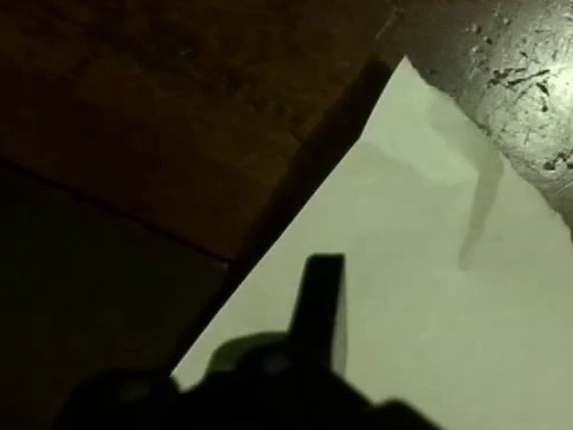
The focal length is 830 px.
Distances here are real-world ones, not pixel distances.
- How far is the spot at pixel (104,283) away from the spot at pixel (212,185)? Use a full sentence.
- Going straight from the spot at pixel (104,283) to the spot at pixel (212,185) covers 2.4 in.
- how far between the spot at pixel (216,1) and the spot at pixel (504,102)
Use a full sentence.
- Measured point to point, the spot at pixel (216,1) and the spot at pixel (504,102) are 5.7 in apart.
- Distance, the spot at pixel (193,81) to the spot at pixel (335,154)? Use a full sentence.
- The vector from the spot at pixel (193,81) to the spot at pixel (335,154) has a length of 2.8 in.
- How far back from the lens is the spot at pixel (313,38)? Use a full sentence.
- The distance from the camera to the spot at pixel (313,38) is 14.4 in.
- Could you estimate how far the spot at pixel (212,185) is from the camera? Use a full sentence.
- The spot at pixel (212,185) appears at a camera distance of 14.6 in.
- The spot at pixel (335,154) is less than 8 in from camera, true?
- no
